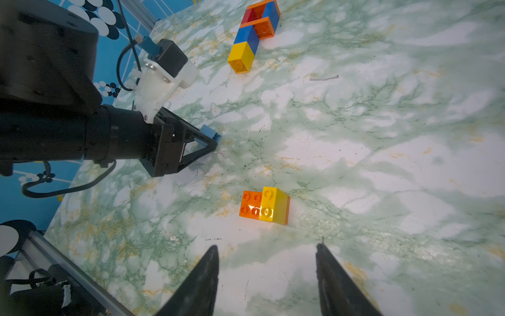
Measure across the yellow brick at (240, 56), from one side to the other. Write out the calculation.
Real size ≈ 4.3 cm
Opposite edges: (230, 53), (252, 61)
Size in the image = √((252 − 230)² + (61 − 53)²) = 23 px
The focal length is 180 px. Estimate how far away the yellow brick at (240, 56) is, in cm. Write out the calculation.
Distance = focal length × real size / size in the image = 180 × 4.3 / 23 = 33.7 cm
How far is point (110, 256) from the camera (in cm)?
30.9
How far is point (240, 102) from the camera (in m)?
0.318
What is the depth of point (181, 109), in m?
0.385
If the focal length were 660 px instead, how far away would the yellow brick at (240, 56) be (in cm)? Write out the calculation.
Distance = focal length × real size / size in the image = 660 × 4.3 / 23 = 123.4 cm
